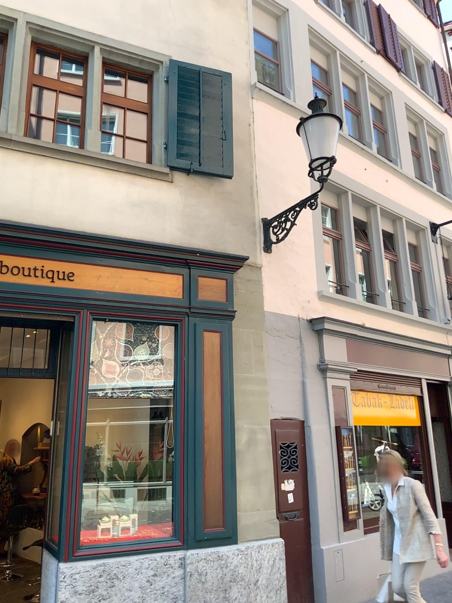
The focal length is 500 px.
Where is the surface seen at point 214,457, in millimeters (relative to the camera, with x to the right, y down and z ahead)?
(-120, 1481, 4746)

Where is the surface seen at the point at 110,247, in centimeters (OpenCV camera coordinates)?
(-110, -50, 478)

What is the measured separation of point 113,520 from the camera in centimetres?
464

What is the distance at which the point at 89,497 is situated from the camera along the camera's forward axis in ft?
15.1

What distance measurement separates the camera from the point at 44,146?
4.85m

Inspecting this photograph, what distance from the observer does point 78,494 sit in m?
4.21

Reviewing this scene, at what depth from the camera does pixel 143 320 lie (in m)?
4.90

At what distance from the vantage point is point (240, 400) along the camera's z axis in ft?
16.4

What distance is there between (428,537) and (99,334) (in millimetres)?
3450

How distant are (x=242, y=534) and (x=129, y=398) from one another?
1.65 meters

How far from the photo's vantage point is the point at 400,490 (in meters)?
4.48

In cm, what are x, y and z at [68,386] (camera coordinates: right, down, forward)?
(-140, 76, 445)

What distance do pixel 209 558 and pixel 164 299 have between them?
7.86 ft

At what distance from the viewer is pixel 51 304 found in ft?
14.8

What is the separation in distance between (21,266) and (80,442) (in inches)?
64.3

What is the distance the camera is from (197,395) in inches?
190

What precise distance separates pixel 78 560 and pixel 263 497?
1.78 m
